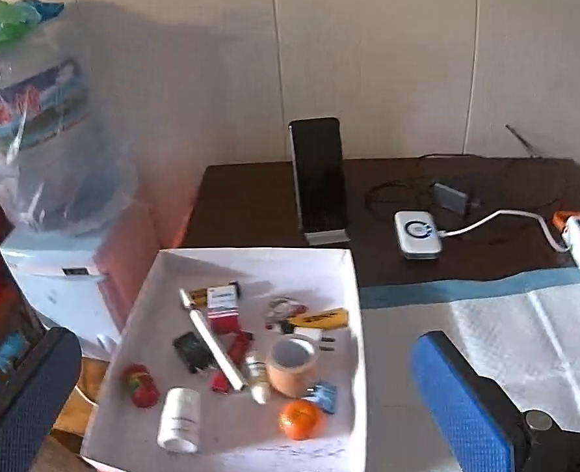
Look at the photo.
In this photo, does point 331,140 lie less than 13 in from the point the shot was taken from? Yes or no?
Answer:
No
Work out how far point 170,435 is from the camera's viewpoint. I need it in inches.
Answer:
12.3 in
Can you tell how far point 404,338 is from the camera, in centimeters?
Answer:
43.9 cm
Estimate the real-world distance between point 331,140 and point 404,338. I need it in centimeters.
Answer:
28.9 cm
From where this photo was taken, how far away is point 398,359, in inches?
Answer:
16.4 in
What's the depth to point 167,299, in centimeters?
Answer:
49.8 cm
